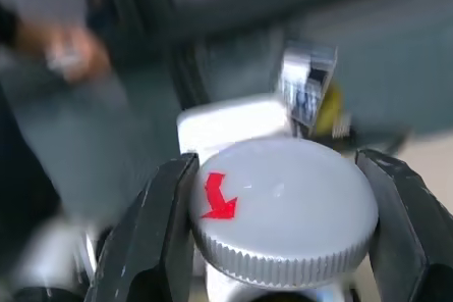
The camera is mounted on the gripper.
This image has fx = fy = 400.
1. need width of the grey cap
The breadth of the grey cap is about 5.0cm.
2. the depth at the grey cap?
The grey cap has a depth from the camera of 10.5cm.
